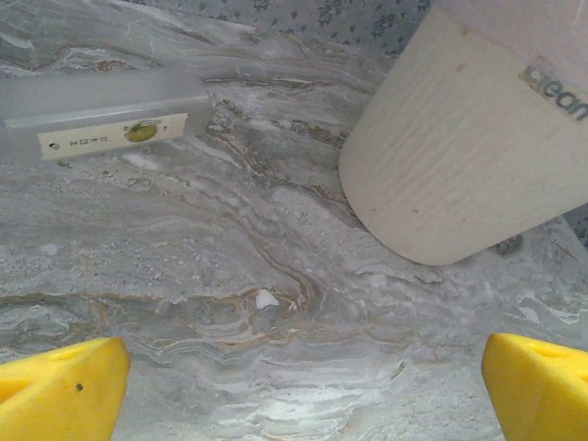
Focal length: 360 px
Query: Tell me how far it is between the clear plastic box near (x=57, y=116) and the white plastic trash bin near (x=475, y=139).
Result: 328 millimetres
